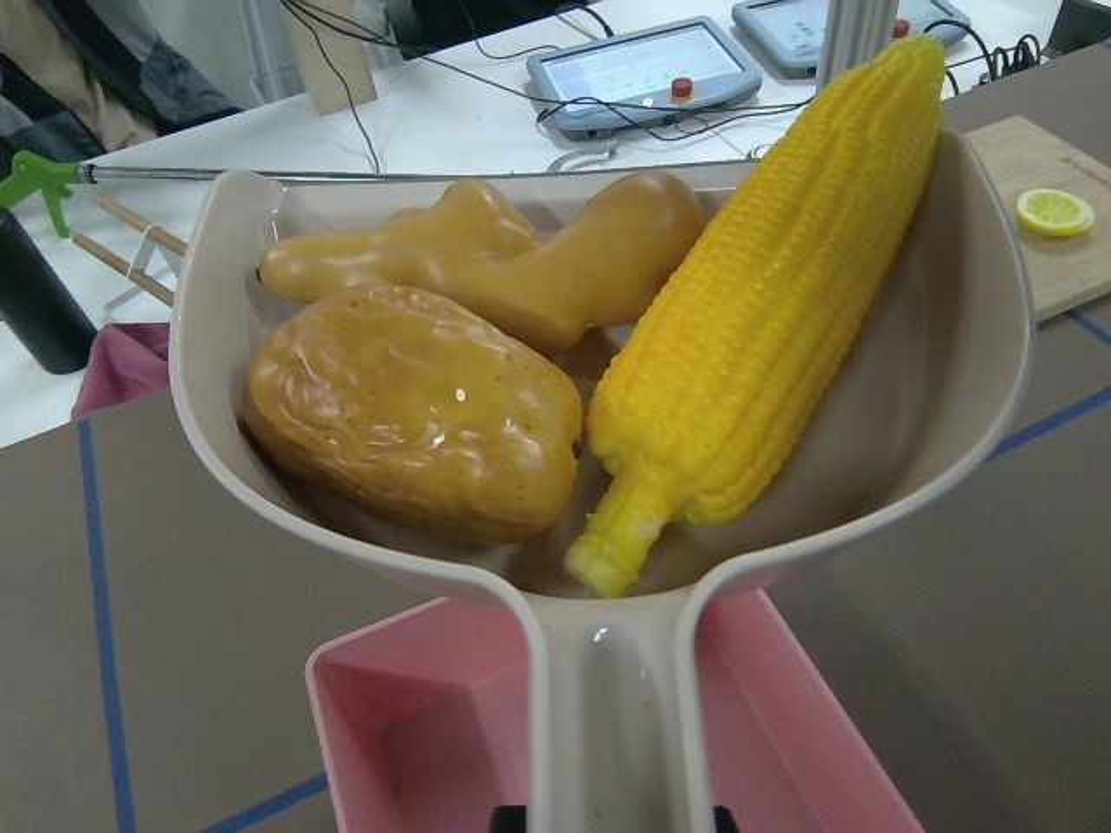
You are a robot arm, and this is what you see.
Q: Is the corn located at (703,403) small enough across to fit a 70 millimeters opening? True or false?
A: true
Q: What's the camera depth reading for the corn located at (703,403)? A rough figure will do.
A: The camera is 185 millimeters from the corn located at (703,403).
